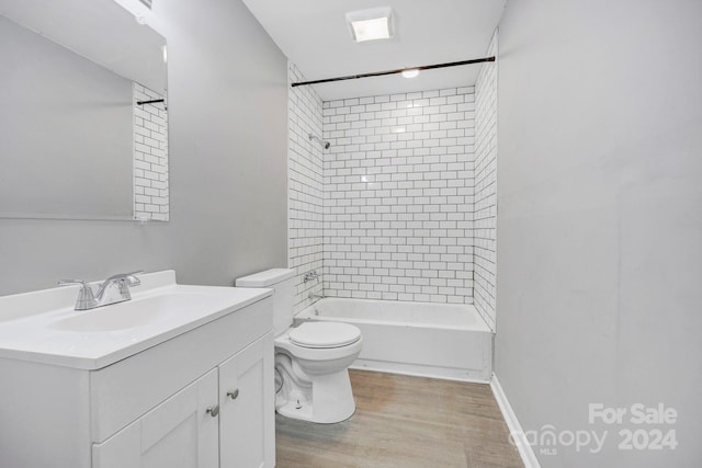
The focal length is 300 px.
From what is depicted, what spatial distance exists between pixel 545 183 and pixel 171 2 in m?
1.96

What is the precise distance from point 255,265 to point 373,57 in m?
2.03

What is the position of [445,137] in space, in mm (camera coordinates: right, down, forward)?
(992, -1009, 3146)

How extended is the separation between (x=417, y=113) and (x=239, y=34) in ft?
6.26

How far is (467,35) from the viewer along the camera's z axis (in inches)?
91.4

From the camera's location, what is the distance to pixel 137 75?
50.8 inches

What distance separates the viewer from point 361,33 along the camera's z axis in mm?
2164

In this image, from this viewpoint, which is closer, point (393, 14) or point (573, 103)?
point (573, 103)

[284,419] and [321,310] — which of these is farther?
[321,310]

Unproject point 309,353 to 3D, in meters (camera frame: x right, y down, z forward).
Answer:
(-0.25, 0.72, 1.82)

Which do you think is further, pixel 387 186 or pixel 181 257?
pixel 387 186

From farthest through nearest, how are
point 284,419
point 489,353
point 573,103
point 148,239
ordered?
point 489,353, point 284,419, point 148,239, point 573,103

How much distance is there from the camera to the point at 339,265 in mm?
3443

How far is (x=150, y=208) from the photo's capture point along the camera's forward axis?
135cm

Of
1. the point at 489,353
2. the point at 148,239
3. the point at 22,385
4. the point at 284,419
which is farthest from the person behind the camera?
the point at 489,353

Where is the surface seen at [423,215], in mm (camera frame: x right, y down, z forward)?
(780, -199, 3217)

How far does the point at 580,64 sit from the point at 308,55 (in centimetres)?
213

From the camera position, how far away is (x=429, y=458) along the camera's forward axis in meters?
1.57

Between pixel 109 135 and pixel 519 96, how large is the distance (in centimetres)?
205

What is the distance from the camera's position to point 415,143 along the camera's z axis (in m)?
3.22

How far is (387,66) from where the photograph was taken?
9.11 feet

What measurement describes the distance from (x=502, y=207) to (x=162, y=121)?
2.09 metres

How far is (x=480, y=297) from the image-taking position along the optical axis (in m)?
2.80
